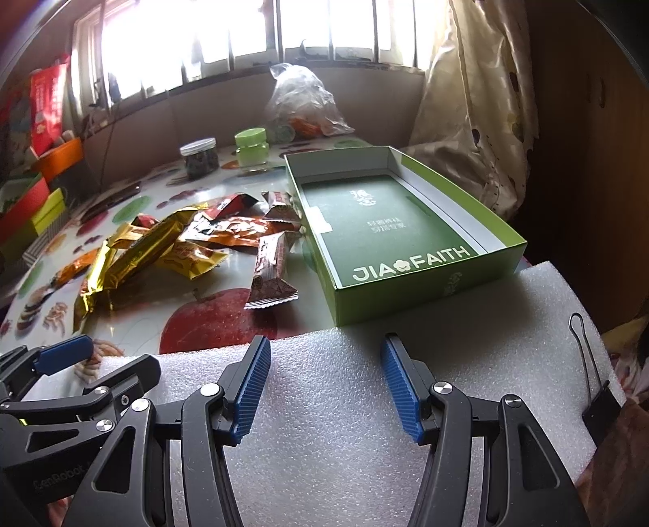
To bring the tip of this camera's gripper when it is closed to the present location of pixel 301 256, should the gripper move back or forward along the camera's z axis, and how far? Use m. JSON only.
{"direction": "forward", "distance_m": 0.064}

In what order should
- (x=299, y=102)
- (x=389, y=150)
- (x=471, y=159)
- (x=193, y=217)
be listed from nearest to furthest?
(x=193, y=217)
(x=389, y=150)
(x=299, y=102)
(x=471, y=159)

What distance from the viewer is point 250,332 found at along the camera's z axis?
144mm

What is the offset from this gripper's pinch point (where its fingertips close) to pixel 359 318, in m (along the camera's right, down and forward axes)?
(0.018, -0.013, 0.005)

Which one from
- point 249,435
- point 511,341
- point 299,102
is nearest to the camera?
point 249,435

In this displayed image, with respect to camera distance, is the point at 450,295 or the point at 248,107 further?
the point at 248,107

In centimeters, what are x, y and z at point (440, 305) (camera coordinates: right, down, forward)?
(7.2, 1.8, 14.2)

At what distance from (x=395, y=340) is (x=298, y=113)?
1.789 feet

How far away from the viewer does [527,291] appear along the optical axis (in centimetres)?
13.8

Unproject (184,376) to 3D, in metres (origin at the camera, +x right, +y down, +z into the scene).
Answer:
(-0.077, 0.055, 0.114)

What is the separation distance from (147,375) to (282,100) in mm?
565

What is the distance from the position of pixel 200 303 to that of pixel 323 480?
0.455 ft

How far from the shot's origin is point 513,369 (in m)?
0.101

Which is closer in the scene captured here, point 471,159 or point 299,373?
point 299,373

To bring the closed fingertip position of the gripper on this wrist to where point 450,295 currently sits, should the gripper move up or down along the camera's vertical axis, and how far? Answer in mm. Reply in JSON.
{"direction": "up", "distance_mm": 24}

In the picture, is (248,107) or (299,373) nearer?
(299,373)

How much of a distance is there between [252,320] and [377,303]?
0.077 m

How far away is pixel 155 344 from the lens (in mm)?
136

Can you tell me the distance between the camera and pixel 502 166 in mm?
449

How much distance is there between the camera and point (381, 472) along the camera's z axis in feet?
0.258

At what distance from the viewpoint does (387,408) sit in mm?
101

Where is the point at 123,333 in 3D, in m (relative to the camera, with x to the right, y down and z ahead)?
(-0.153, 0.044, 0.141)

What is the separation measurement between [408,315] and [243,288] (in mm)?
112

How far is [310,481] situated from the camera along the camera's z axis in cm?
7.7

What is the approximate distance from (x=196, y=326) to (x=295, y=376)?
0.077 metres

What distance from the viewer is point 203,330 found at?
0.145 meters

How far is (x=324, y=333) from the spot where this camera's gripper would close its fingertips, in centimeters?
0.7
